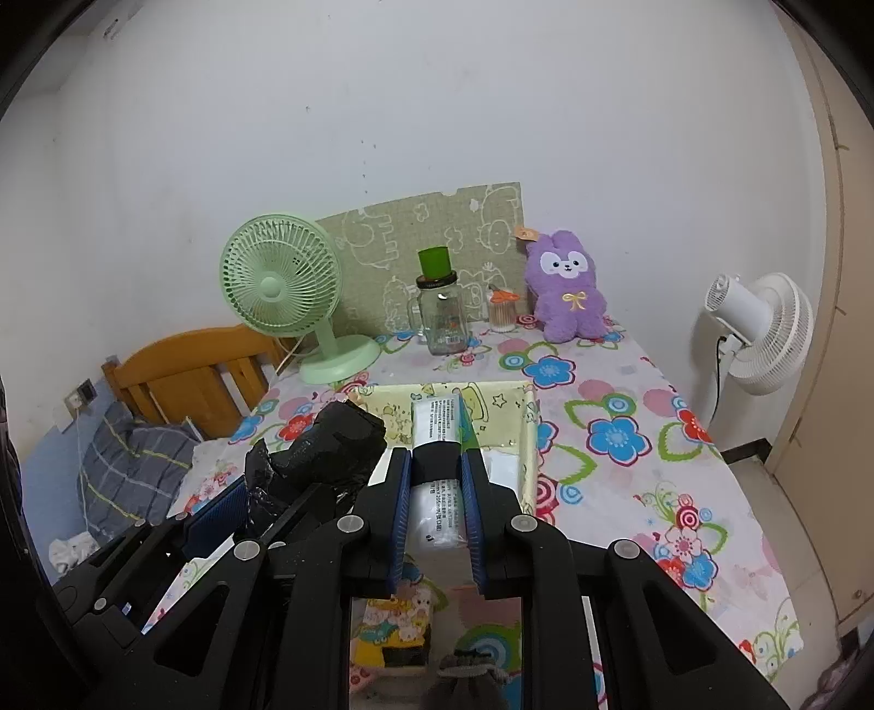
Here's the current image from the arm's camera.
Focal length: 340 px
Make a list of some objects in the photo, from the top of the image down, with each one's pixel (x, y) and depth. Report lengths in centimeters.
1. purple plush toy: [559, 272], 54.9 cm
2. green electric fan: [281, 274], 45.6 cm
3. toothpick container: [501, 304], 60.7 cm
4. glass mason jar: [436, 313], 56.5 cm
5. wooden headboard: [171, 379], 83.1 cm
6. yellow cartoon package: [393, 637], 18.7 cm

